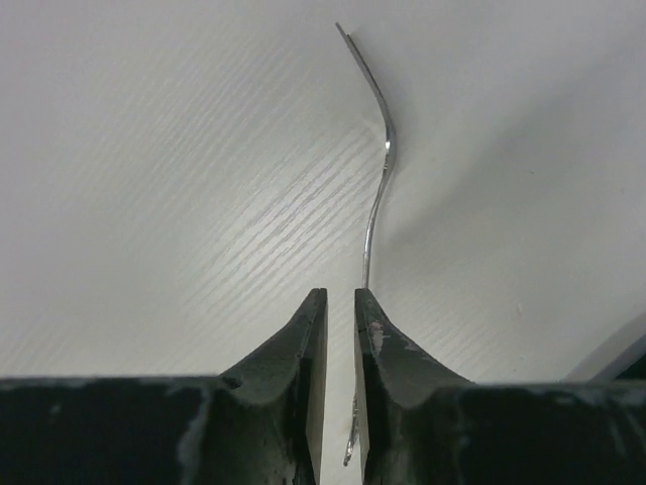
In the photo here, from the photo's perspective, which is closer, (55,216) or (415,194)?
(415,194)

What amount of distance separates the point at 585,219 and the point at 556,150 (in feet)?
0.11

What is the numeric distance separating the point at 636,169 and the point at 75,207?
27.0 centimetres

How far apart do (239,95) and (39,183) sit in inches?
4.71

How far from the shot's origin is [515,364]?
0.20m

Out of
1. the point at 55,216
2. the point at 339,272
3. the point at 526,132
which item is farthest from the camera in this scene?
the point at 55,216

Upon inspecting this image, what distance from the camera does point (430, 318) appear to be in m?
0.21

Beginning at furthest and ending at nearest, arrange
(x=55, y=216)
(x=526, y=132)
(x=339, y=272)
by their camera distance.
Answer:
1. (x=55, y=216)
2. (x=339, y=272)
3. (x=526, y=132)

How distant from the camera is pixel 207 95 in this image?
0.692 feet

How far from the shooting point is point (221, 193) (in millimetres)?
217

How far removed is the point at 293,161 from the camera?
208 mm

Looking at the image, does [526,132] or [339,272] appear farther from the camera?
[339,272]

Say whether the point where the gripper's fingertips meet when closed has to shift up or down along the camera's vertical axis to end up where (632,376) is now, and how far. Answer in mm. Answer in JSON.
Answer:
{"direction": "down", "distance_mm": 41}

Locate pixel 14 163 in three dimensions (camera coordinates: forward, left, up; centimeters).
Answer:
(23.7, 16.3, 4.2)

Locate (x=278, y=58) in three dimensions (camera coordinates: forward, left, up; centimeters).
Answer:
(20.2, 2.0, 8.5)

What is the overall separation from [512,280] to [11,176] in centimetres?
26.2

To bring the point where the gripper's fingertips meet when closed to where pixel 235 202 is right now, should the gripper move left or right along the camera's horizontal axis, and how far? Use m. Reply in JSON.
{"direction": "left", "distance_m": 0.049}

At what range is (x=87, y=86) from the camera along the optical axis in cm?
22.2

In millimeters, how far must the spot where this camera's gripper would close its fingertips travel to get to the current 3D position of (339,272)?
63

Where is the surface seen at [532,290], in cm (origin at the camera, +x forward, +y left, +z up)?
(19.5, -9.6, -2.2)

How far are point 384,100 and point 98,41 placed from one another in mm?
143

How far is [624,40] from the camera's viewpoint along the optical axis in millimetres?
173

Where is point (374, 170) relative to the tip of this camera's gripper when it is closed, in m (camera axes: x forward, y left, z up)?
(0.052, -0.018, 0.052)

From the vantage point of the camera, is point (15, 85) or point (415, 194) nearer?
point (415, 194)

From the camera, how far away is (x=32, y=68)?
22.7 cm

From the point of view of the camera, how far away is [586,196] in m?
0.18

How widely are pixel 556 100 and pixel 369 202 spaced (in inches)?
3.61
